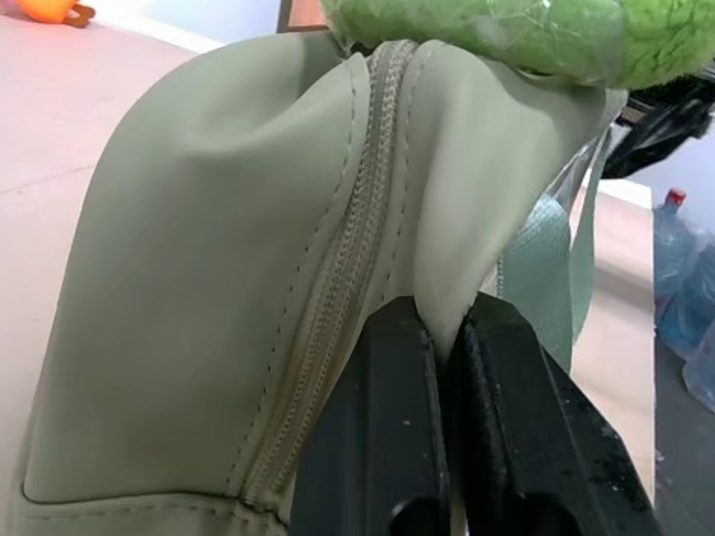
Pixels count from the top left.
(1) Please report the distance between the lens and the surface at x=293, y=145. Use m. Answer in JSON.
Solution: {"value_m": 0.098}
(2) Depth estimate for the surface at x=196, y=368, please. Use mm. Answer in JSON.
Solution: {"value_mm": 105}
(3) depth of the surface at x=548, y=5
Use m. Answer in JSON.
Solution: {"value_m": 0.098}
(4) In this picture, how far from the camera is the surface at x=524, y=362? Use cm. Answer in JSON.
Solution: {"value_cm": 6.9}
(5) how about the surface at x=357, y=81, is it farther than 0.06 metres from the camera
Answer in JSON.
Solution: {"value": true}
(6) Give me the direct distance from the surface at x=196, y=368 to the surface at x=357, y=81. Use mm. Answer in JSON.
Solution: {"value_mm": 57}
